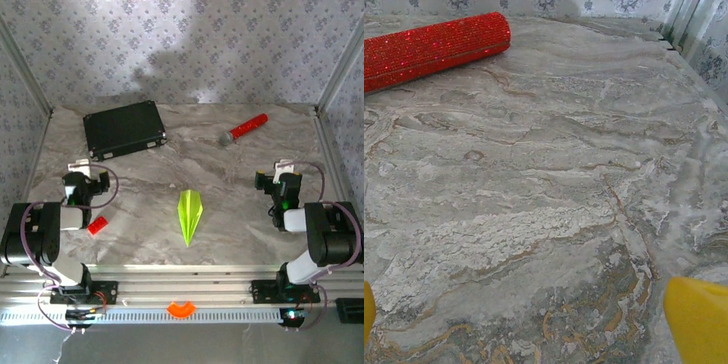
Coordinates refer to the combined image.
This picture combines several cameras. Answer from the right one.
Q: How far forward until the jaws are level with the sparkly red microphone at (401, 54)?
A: approximately 205 millimeters
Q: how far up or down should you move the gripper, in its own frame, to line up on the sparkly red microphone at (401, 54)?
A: up by 64 millimeters
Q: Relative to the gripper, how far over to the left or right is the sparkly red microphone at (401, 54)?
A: left by 99 millimeters
